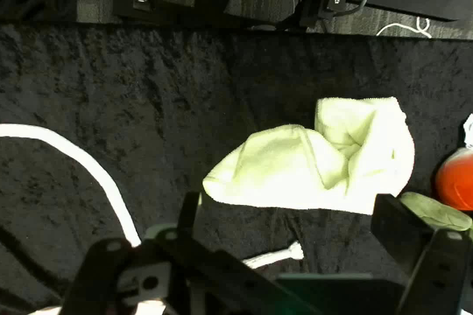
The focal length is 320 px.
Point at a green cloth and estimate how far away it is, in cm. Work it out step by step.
Position in the image: (307, 172)
Edge pixels: (226, 156), (414, 156)
Size in the image = 414 − 226 = 188 px
Actual size ≈ 20.7 cm
Distance = focal length × actual size ÷ size in the image = 320 × 20.7 ÷ 188 = 35.2 cm
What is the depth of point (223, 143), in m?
0.386
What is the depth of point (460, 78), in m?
0.398
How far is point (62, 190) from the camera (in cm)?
37.9
